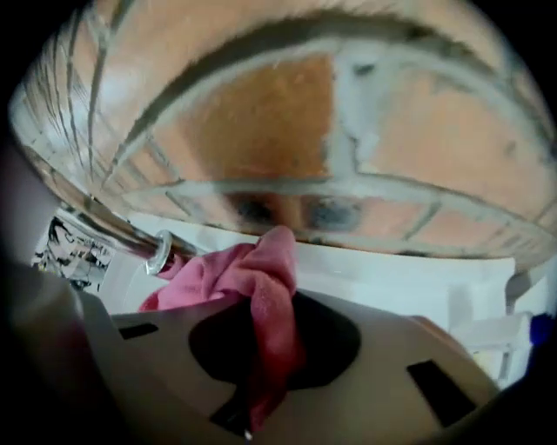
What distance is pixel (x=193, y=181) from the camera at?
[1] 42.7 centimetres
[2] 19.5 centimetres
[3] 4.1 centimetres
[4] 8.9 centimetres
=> 4
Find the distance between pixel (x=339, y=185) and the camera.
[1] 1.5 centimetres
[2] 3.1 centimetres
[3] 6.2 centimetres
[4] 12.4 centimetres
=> 3
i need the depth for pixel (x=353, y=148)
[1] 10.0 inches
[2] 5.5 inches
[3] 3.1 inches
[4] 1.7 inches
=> 4
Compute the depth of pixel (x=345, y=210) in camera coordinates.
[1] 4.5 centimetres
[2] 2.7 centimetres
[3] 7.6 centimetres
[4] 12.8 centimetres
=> 3
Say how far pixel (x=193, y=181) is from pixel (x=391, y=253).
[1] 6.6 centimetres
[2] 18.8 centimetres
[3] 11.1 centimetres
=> 2
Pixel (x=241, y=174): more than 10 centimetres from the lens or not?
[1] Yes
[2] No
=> 2
